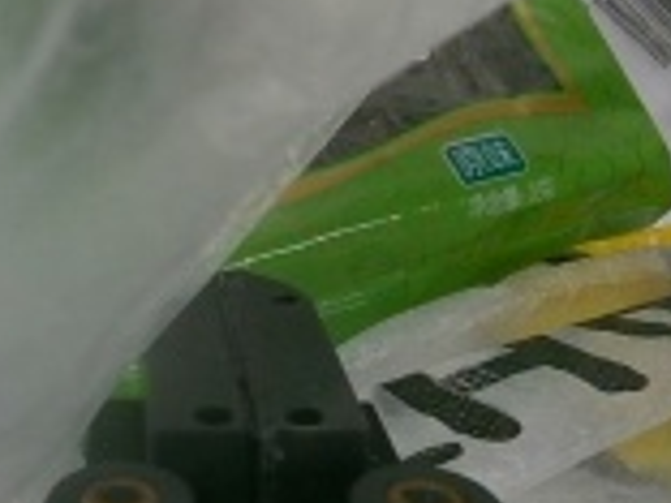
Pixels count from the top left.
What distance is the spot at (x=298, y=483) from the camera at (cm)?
Roughly 8.0 centimetres
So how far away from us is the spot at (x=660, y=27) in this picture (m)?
Roughly 0.212 metres
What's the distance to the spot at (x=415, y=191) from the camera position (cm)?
Roughly 14.3 centimetres
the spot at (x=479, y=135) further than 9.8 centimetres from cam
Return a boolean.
True
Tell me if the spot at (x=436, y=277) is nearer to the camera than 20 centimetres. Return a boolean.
True
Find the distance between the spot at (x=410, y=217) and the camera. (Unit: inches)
Roughly 5.6 inches
